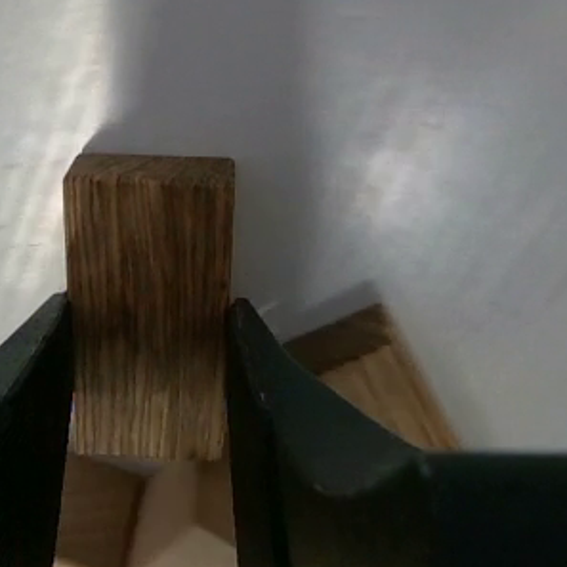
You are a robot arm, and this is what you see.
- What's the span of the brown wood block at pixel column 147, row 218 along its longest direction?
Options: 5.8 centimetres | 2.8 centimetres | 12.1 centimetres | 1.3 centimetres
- 5.8 centimetres
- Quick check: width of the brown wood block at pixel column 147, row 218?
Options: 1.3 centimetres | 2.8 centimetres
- 2.8 centimetres
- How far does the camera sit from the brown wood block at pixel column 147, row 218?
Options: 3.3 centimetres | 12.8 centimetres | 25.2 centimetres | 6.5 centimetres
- 12.8 centimetres
